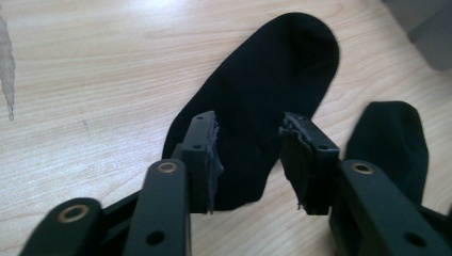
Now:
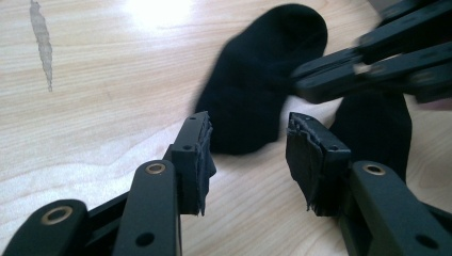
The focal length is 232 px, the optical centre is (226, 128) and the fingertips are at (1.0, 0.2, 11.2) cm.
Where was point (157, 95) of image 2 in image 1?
[144, 124]
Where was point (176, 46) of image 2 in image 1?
[168, 60]
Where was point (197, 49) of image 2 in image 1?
[194, 64]
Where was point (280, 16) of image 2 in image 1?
[288, 26]
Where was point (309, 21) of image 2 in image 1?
[320, 41]
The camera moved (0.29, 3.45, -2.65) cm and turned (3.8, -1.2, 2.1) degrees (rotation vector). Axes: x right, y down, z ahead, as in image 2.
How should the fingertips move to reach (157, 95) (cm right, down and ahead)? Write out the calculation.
In image 1: (144, 124)
Lens distortion: small
Without the rotation = (144, 124) rotated by (-3.8, 1.2, -2.1) degrees = (150, 142)
Parallax in y = 142 − 95 = 47 px
Pixels from centre = 142 − 128 = 14 px
Depth = (focal length × move down − pixels from centre × move ahead) ÷ parallax = (232 × 3.45 − 14 × (-2.65)) ÷ 47 = (800.4 − (-37.1)) ÷ 47 = 837.5 ÷ 47 = 17.8 cm
Right of the camera = (x − centre x) × depth ÷ focal length = (157 − 226) × 17.8 ÷ 232 = -5.3 cm
Down from the camera = (y − centre y) × depth ÷ focal length = (95 − 128) × 17.8 ÷ 232 = -2.5 cm
From the fingertips = (right, down, depth) − fingertips = (-5.3, -2.5, 17.8) − (1.0, 0.2, 11.2) = (-6.3, -2.7, 6.6) cm
Between the fingers? no
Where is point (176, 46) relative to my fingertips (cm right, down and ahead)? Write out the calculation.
In image 1: (168, 60)
Lens distortion: small
Without the rotation = (168, 60) rotated by (-3.8, 1.2, -2.1) degrees = (172, 79)
Parallax in y = 79 − 46 = 33 px
Pixels from centre = 79 − 128 = -49 px
Depth = (focal length × move down − pixels from centre × move ahead) ÷ parallax = (232 × 3.45 − (-49) × (-2.65)) ÷ 33 = (800.4 − 129.85) ÷ 33 = 670.55 ÷ 33 = 20.3 cm
Right of the camera = (x − centre x) × depth ÷ focal length = (176 − 226) × 20.3 ÷ 232 = -4.4 cm
Down from the camera = (y − centre y) × depth ÷ focal length = (46 − 128) × 20.3 ÷ 232 = -7.2 cm
From the fingertips = (right, down, depth) − fingertips = (-4.4, -7.2, 20.3) − (1.0, 0.2, 11.2) = (-5.4, -7.4, 9.1) cm
Between the fingers? no
